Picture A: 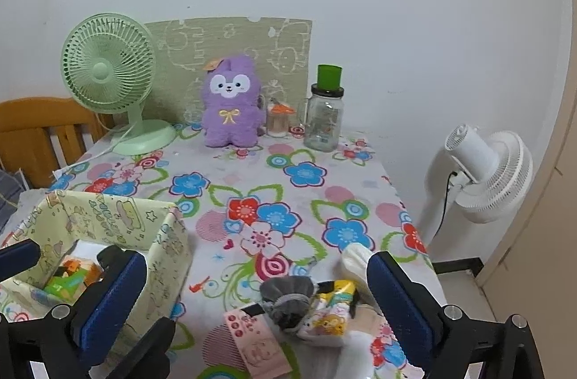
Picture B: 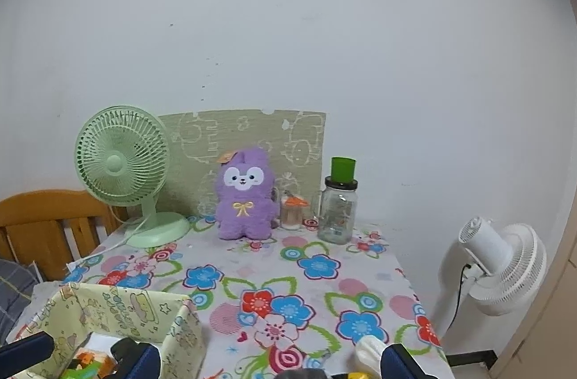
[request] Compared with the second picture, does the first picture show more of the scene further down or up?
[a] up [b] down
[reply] [b]
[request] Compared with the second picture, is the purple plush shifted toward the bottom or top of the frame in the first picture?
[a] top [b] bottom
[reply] [a]
